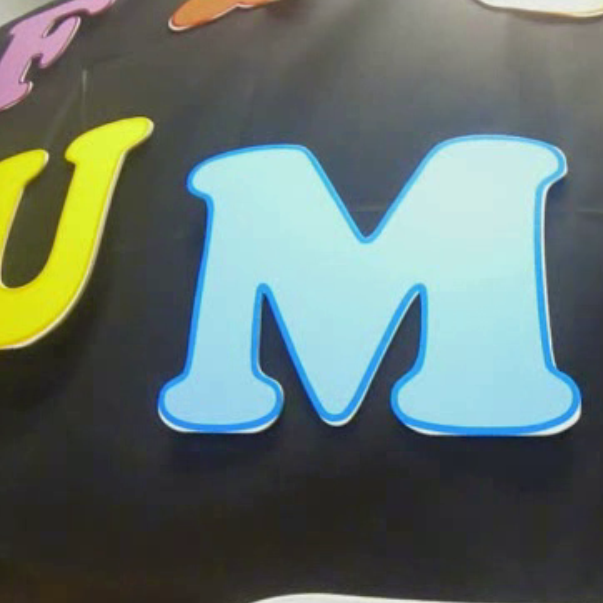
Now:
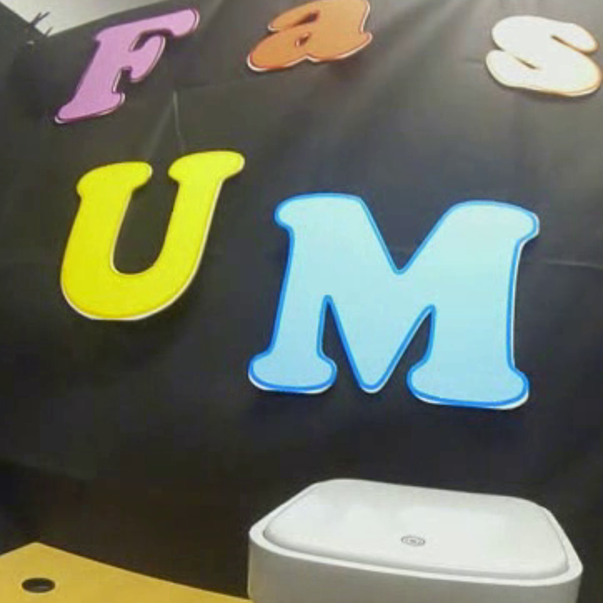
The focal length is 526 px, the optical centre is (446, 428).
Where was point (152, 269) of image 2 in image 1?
[41, 276]
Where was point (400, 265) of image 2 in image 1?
[368, 230]
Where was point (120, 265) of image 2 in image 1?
[8, 277]
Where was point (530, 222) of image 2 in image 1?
[553, 158]
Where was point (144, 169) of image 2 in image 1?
[40, 156]
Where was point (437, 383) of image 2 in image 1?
[439, 403]
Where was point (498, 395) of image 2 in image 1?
[536, 414]
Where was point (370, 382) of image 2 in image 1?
[335, 409]
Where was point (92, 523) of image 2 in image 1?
out of view
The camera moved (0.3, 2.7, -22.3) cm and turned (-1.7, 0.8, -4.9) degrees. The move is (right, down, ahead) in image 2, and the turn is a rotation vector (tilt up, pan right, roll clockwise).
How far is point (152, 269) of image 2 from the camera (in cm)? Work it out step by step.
Same point in image 1: (41, 276)
Lens distortion: too large to triangulate
Depth: about 61.9 cm
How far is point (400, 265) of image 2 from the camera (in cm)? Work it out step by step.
Same point in image 1: (368, 230)
Lens distortion: too large to triangulate
Depth: about 61.6 cm
